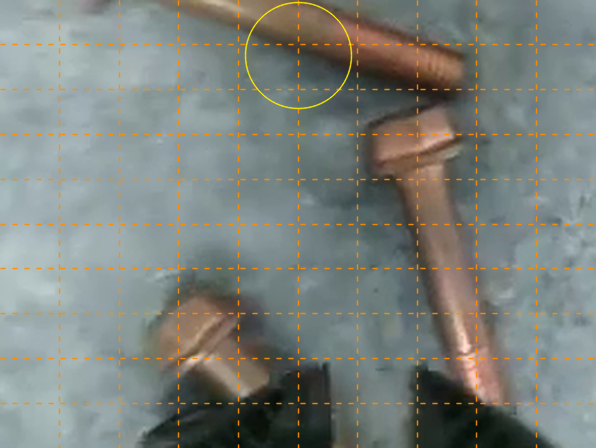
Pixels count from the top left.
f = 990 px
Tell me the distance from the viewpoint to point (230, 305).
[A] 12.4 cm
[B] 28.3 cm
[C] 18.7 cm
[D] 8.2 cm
C
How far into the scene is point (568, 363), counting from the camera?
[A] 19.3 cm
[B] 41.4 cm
A
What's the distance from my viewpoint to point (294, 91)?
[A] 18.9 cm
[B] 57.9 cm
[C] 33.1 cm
A
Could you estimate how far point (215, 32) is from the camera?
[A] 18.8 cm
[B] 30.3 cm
A
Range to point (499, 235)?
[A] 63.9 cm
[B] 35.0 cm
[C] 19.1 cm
C
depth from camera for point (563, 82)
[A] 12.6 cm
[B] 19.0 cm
B
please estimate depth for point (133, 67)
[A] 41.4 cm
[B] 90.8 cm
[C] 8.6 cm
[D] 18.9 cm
D
